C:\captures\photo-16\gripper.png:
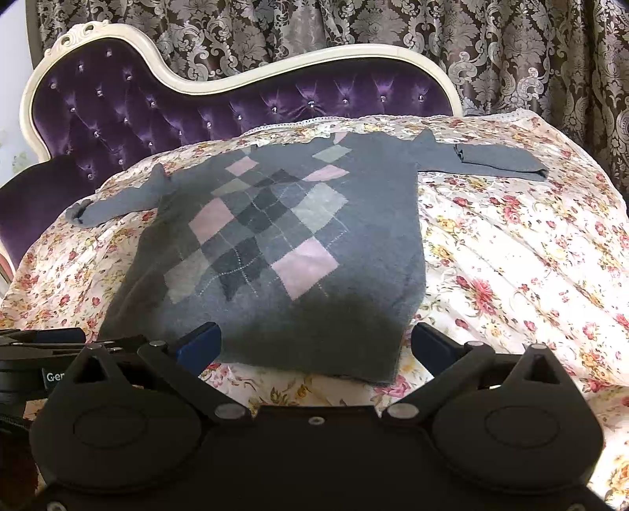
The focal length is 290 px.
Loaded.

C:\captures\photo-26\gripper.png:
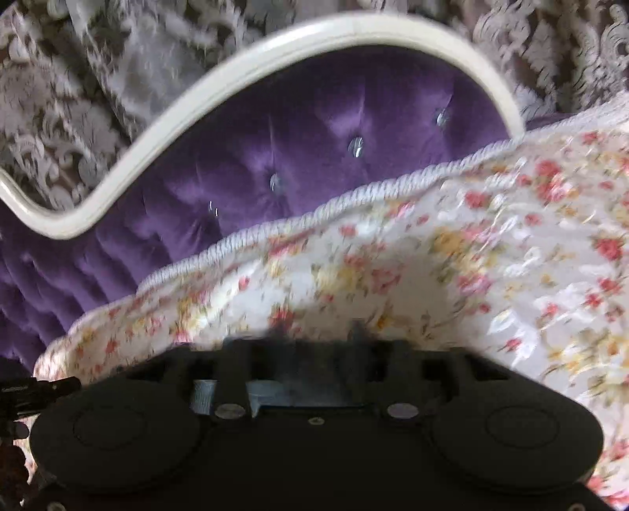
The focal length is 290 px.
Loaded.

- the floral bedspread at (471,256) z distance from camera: 177mm
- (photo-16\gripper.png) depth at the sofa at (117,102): 598mm
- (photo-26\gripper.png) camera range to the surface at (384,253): 213mm
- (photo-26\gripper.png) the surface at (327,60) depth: 252mm
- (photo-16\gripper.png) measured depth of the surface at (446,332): 202mm
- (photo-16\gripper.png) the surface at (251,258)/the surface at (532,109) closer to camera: the surface at (251,258)
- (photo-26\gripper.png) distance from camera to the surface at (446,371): 73mm
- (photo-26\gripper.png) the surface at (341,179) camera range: 303mm
